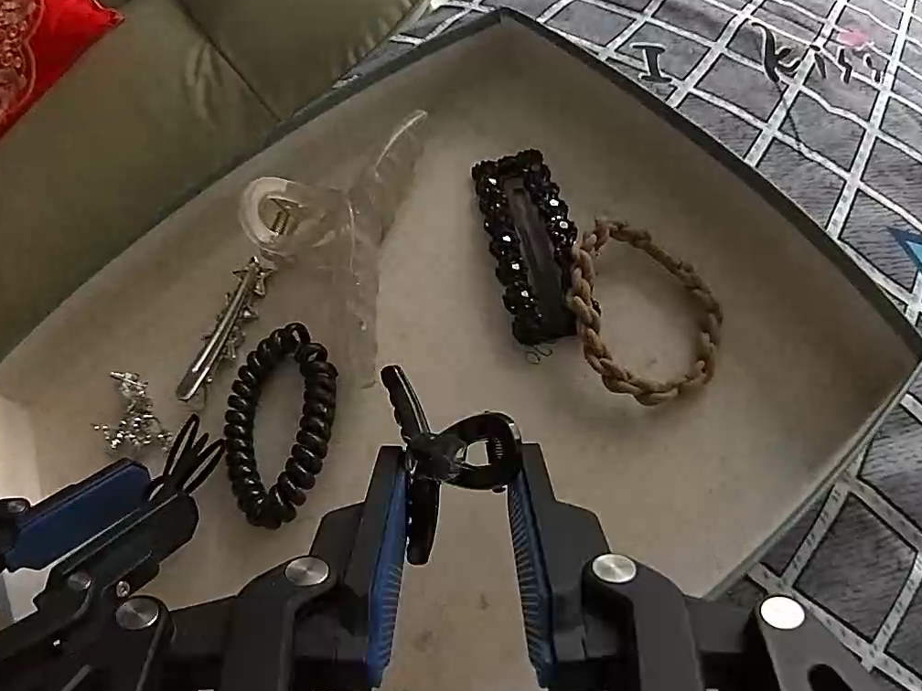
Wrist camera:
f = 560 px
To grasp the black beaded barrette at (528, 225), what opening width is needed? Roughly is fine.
Approximately 3 cm.

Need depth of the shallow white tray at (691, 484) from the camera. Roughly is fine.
Roughly 15 cm from the viewpoint.

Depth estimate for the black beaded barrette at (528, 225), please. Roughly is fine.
Somewhere near 19 cm.

